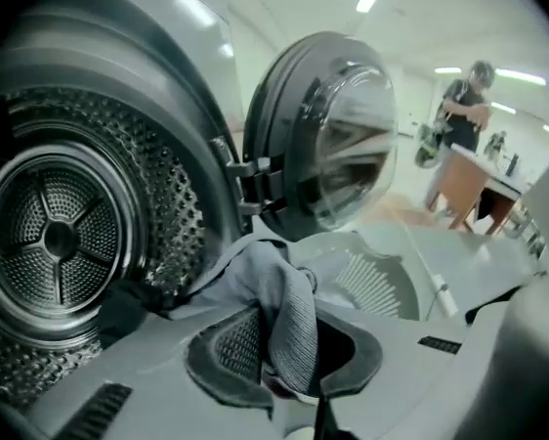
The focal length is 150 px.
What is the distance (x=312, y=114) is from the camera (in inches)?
6.32

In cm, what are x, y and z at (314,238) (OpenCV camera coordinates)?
(9.6, 4.4, 34.8)

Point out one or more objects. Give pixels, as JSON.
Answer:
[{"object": "grey garment", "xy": [288, 298]}, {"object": "person", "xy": [463, 113]}, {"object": "drum", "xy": [48, 235]}]

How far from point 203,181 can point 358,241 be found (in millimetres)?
357

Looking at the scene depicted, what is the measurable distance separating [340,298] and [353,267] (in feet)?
0.533

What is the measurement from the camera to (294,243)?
1.095ft

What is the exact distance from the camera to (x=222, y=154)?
173 mm

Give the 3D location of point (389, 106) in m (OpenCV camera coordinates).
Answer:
(0.248, -0.252, 0.227)

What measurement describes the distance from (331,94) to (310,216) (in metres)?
0.194

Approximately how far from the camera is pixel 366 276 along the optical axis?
0.365m

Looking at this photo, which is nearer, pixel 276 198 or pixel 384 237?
pixel 276 198

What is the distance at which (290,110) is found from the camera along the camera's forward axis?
0.503 ft

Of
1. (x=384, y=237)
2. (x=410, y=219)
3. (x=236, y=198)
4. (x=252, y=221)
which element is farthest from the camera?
(x=410, y=219)

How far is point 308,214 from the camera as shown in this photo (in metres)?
0.261

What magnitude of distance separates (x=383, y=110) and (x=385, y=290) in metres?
0.423

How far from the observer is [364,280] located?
14.81 inches

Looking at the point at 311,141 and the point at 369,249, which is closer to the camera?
the point at 311,141

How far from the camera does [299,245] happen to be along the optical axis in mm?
348
